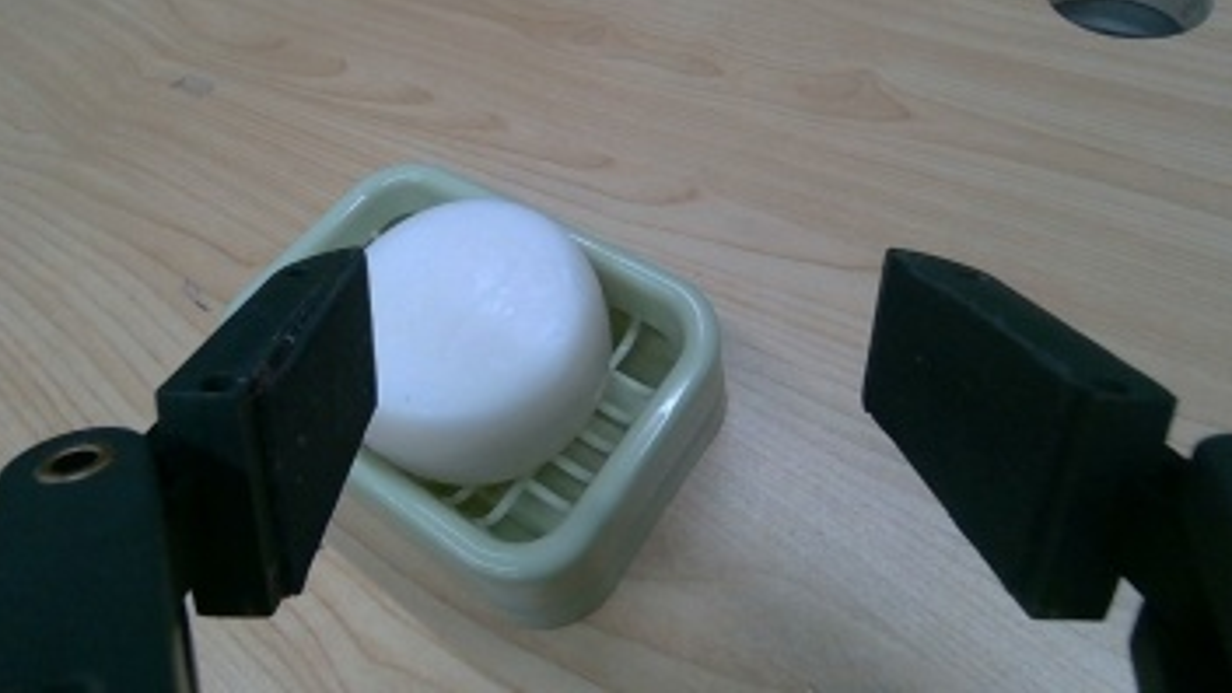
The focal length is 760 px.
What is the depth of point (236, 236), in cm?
27.3
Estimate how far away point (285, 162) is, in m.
0.29
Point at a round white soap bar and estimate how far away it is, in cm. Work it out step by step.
Pixel: (484, 292)
Opposite edges: (488, 201), (488, 481)
Span in the image = 481 - 201 = 280 px
Physical span ≈ 6.6 cm
Distance = focal length × physical span / span in the image = 760 × 6.6 / 280 = 17.9 cm
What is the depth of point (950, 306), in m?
0.08
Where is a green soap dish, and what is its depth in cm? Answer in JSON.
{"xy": [537, 537], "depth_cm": 16.9}
